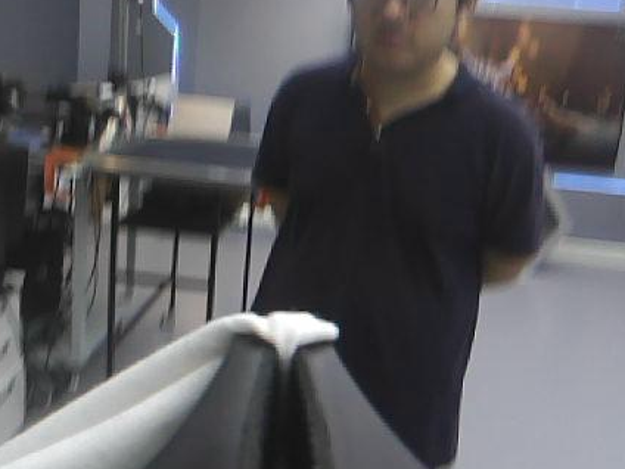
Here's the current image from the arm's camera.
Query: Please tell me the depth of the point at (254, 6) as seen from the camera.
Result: approx. 5.10 metres
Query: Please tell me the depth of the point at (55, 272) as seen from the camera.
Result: approx. 2.73 metres
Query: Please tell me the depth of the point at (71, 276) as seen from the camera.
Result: approx. 2.74 metres
